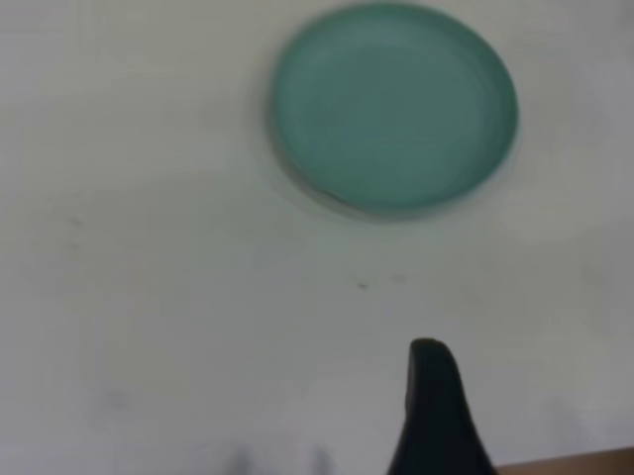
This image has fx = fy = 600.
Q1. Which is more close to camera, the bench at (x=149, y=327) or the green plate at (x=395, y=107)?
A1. the bench

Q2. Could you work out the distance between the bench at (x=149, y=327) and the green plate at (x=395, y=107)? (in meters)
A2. ~0.256 meters

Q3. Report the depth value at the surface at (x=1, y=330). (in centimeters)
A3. ~39.9 centimeters

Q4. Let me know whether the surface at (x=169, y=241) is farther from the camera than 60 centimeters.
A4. no

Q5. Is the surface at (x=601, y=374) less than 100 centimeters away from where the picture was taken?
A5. yes

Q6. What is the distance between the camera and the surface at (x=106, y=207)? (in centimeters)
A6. ~43.7 centimeters

